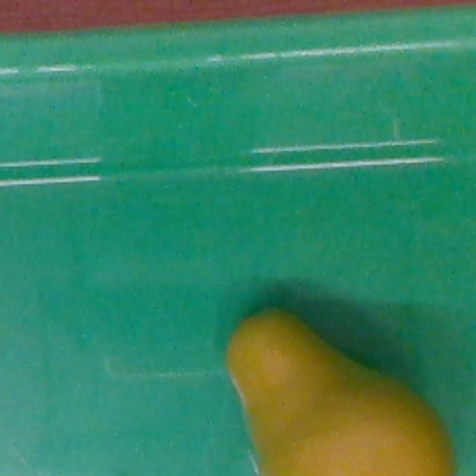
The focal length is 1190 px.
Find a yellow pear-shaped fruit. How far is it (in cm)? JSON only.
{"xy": [357, 459], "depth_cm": 38.8}
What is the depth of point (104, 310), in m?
0.447
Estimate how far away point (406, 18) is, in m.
0.298
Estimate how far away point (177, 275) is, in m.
0.444
